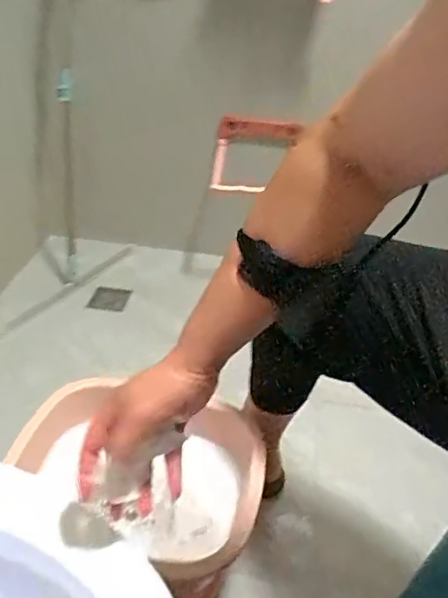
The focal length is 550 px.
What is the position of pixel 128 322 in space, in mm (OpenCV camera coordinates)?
(-246, 54, 1455)

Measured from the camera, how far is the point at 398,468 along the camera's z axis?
108.1 centimetres

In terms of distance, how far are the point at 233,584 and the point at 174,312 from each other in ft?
2.37

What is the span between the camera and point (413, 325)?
588 mm

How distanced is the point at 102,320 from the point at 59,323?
0.347 feet

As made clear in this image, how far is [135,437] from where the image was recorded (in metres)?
0.50

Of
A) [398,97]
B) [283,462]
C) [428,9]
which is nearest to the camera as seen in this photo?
[428,9]

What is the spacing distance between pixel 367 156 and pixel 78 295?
1164mm

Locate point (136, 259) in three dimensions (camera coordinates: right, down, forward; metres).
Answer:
(-0.250, -0.117, 1.593)

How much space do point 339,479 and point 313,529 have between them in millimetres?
98

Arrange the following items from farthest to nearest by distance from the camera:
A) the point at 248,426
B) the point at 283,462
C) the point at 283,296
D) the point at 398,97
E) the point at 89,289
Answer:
the point at 89,289
the point at 283,462
the point at 248,426
the point at 283,296
the point at 398,97

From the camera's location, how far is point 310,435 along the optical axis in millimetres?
1076

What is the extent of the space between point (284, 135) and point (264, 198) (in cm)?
110.6

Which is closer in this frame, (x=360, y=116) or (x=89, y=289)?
(x=360, y=116)

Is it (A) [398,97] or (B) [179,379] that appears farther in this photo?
(B) [179,379]

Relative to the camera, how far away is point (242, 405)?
3.137ft

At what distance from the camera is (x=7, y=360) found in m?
1.27

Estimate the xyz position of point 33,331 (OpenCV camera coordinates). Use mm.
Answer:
(-451, 72, 1354)

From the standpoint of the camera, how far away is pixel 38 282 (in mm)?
1450

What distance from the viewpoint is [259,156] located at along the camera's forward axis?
149.7 cm

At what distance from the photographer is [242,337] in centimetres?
49.6

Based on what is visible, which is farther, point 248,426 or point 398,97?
point 248,426

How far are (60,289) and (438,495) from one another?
991 mm
